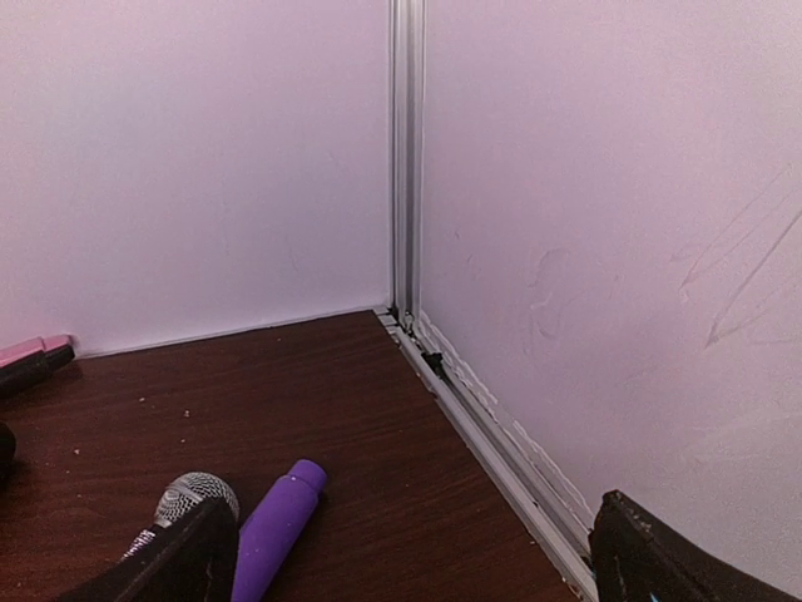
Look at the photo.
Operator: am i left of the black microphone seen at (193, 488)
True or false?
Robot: false
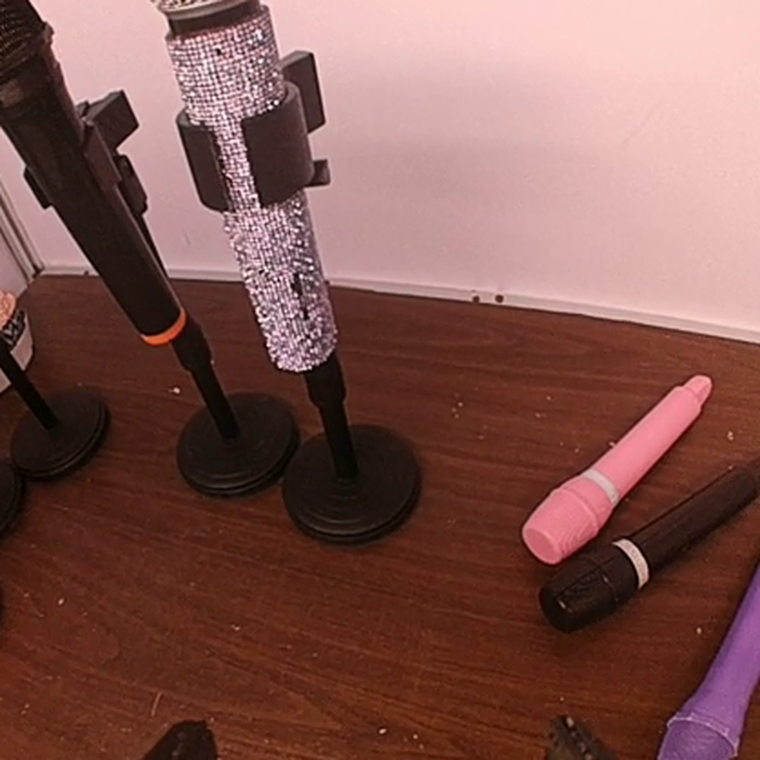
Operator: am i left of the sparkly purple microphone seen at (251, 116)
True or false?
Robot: false
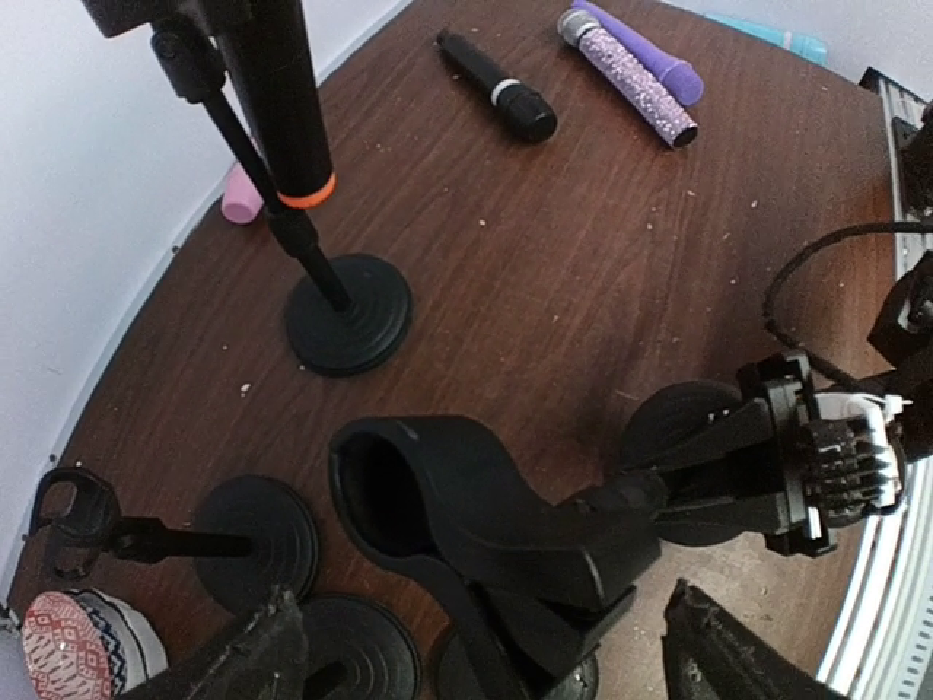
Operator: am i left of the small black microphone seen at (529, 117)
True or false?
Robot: true
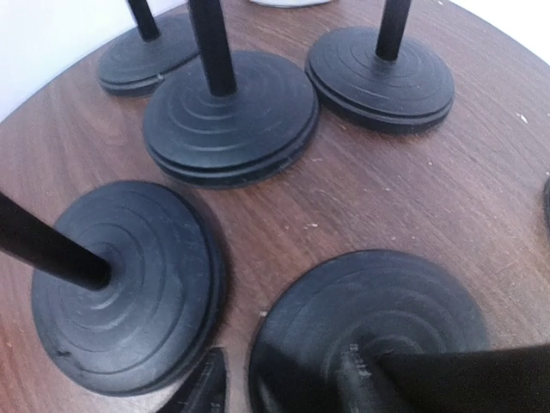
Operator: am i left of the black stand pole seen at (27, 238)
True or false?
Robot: false
